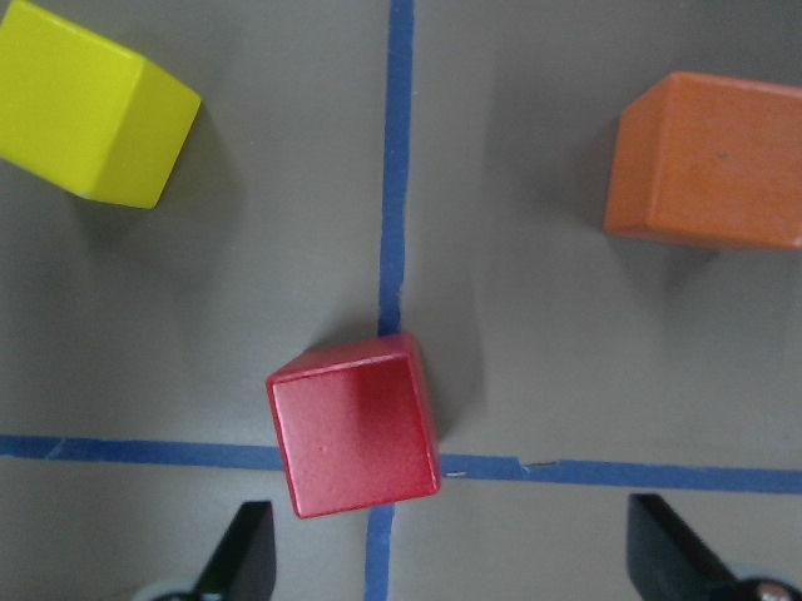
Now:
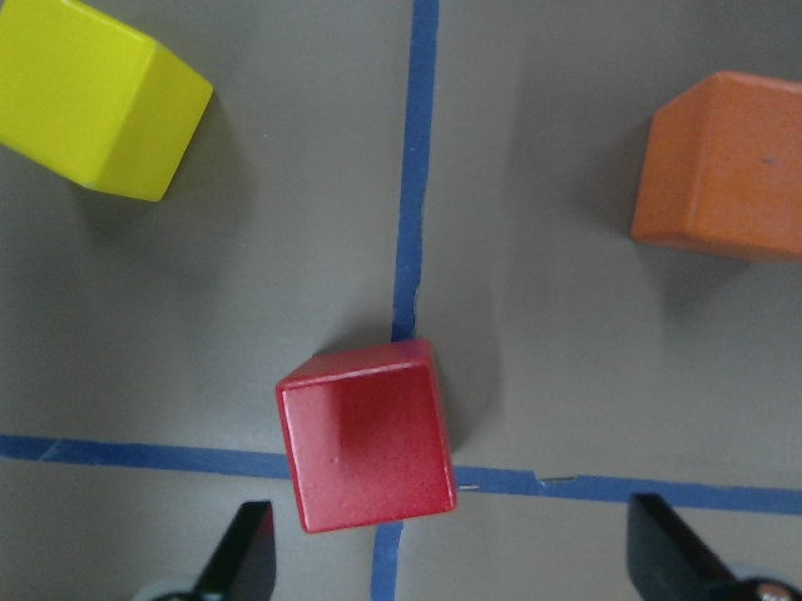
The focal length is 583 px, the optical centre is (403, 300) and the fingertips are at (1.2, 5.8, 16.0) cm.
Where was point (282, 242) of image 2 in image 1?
[271, 244]
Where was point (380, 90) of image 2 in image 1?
[360, 97]
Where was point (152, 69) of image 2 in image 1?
[141, 84]
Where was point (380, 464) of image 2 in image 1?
[367, 451]
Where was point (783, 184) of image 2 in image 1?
[738, 177]
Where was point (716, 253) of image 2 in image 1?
[682, 244]
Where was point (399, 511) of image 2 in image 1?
[385, 495]
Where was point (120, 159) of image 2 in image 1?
[114, 170]
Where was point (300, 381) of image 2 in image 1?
[289, 374]
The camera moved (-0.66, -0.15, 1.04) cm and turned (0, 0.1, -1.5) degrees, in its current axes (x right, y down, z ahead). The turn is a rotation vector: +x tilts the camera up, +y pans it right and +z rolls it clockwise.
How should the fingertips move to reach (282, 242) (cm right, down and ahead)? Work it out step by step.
In image 1: (271, 244)
Lens distortion: small
With the camera's turn undone = (271, 244) rotated by (0, -0.1, 1.5) degrees = (271, 241)
Parallax in x = 271 - 282 = -11 px
Pixels from centre = 271 - 403 = -132 px
Depth = (focal length · move right - pixels from centre · move ahead) / parallax = (583 · (-0.66) - (-132) · 1.04) / (-11) = (-384.78 - (-137.28)) / (-11) = -247.5 / (-11) = 22.5 cm
Right of the camera = (x - centre x) · depth / focal length = (282 - 403) · 22.5 / 583 = -4.7 cm
Down from the camera = (y - centre y) · depth / focal length = (242 - 300) · 22.5 / 583 = -2.2 cm
From the fingertips = (right, down, depth) - fingertips = (-4.7, -2.2, 22.5) - (1.2, 5.8, 16.0) = (-5.9, -8.0, 6.5) cm
Would closing now pinch that exact spot? no
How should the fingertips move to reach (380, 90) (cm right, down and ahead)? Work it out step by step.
In image 1: (360, 97)
Lens distortion: small
With the camera's turn undone = (360, 97) rotated by (0, -0.1, 1.5) degrees = (364, 96)
Parallax in x = 364 - 380 = -16 px
Pixels from centre = 364 - 403 = -39 px
Depth = (focal length · move right - pixels from centre · move ahead) / parallax = (583 · (-0.66) - (-39) · 1.04) / (-16) = (-384.78 - (-40.56)) / (-16) = -344.22 / (-16) = 21.5 cm
Right of the camera = (x - centre x) · depth / focal length = (380 - 403) · 21.5 / 583 = -0.8 cm
Down from the camera = (y - centre y) · depth / focal length = (90 - 300) · 21.5 / 583 = -7.7 cm
From the fingertips = (right, down, depth) - fingertips = (-0.8, -7.7, 21.5) - (1.2, 5.8, 16.0) = (-2.0, -13.5, 5.5) cm
Would closing now pinch that exact spot? no
